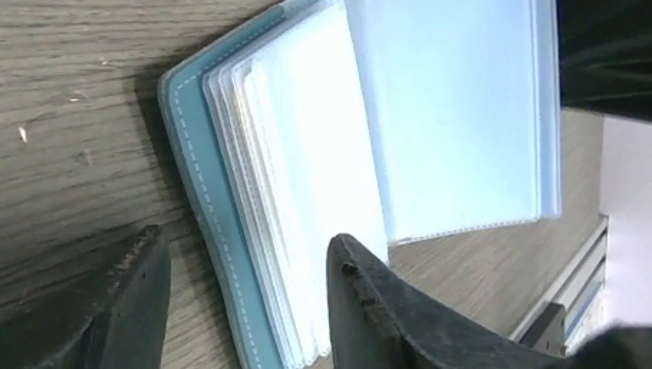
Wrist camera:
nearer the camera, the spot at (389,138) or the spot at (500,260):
The spot at (389,138).
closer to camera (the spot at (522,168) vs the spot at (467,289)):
The spot at (522,168).
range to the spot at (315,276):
18 cm.
